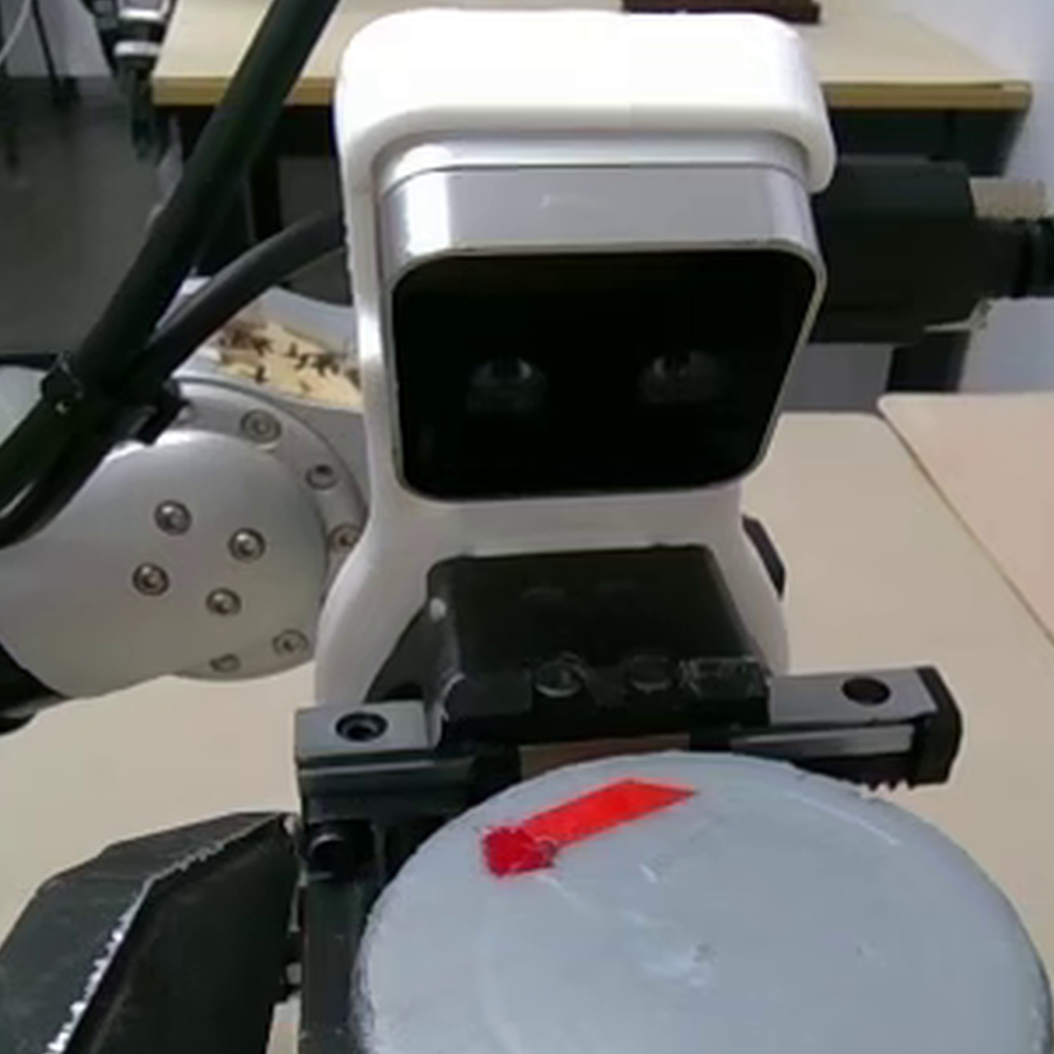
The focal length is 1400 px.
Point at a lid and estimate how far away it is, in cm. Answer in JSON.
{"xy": [705, 1048], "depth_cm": 8.4}
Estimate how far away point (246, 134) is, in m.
0.135
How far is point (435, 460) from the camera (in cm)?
14.7
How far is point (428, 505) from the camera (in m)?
0.155
